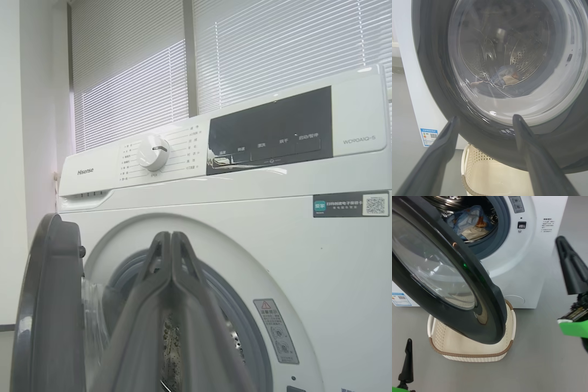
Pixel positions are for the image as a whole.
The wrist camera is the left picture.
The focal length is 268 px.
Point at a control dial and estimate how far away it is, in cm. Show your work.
Pixel: (153, 152)
Edges: (144, 167), (162, 138)
Size in pixels = sqrt((162 - 144)^2 + (167 - 138)^2) = 34 px
True size: about 5.5 cm
Distance = focal length * true size / size in pixels = 268 * 5.5 / 34 = 43.4 cm
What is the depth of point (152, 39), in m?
1.83
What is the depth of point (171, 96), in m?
1.70
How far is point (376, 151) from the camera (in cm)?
25.6
